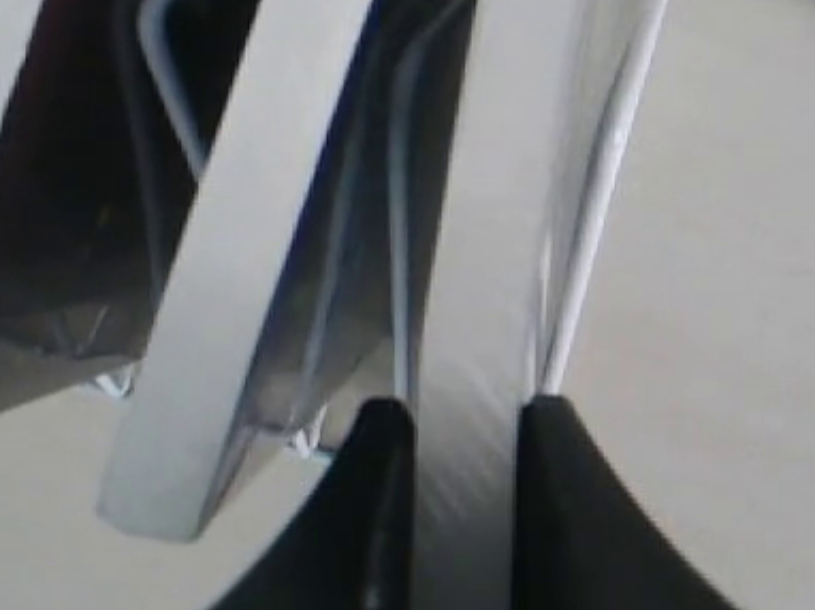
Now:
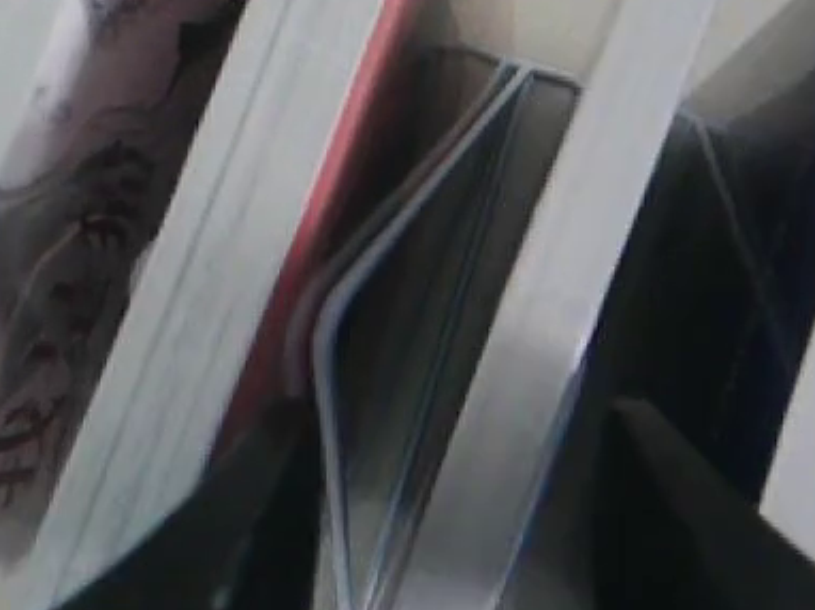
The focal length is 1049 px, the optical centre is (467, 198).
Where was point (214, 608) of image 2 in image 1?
on the gripper
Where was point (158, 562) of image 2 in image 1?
on the gripper
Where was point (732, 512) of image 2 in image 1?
on the gripper
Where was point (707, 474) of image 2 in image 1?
on the gripper
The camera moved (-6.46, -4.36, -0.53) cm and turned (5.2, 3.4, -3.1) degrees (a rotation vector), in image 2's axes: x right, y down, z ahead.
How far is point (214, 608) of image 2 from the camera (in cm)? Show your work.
Same point in image 1: it moves with the camera, so can't triangulate
Estimated depth ≈ 7.5 cm
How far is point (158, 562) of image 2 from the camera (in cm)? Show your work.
Same point in image 1: it moves with the camera, so can't triangulate
Estimated depth ≈ 8.2 cm
